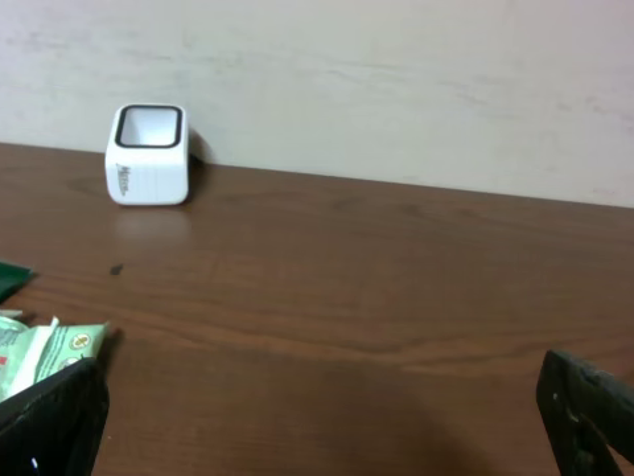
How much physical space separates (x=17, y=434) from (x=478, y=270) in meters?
0.431

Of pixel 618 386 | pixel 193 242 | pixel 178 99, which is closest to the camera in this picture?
pixel 618 386

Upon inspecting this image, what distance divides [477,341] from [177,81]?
479mm

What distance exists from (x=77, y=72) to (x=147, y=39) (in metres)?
0.113

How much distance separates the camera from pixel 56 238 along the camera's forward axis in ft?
1.392

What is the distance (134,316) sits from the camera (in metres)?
0.342

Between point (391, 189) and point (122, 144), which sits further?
point (391, 189)

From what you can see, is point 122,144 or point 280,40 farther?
point 280,40

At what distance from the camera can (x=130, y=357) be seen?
30.6cm

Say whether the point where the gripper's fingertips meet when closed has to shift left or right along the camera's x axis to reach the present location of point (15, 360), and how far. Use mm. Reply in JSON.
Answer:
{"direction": "left", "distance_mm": 187}

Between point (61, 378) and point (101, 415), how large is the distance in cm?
1.7

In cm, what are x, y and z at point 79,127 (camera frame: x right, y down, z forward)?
(-33.8, -15.7, 60.5)

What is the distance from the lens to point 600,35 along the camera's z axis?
50.6 cm

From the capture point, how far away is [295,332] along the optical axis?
34.3 cm

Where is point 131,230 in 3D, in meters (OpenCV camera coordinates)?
(-0.195, -0.008, 0.448)

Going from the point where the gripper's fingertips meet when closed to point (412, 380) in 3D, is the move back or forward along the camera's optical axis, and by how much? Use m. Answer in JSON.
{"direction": "forward", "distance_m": 0.217}

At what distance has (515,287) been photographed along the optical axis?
422 millimetres

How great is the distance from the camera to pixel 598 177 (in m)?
0.595

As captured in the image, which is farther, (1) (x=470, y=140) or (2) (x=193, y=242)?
(1) (x=470, y=140)

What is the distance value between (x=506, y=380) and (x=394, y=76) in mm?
386

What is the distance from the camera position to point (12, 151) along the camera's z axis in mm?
596

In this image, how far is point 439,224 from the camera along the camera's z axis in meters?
0.520

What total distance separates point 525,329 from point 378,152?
315mm

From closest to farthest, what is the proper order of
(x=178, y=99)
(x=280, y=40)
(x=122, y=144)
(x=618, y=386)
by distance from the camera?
(x=618, y=386) < (x=122, y=144) < (x=280, y=40) < (x=178, y=99)

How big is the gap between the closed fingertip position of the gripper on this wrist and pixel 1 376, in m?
0.251

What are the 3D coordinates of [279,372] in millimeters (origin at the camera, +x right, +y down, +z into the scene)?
(-27, 96, 307)

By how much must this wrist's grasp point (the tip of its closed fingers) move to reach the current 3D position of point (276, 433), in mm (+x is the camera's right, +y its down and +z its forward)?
(-24, 87, 171)
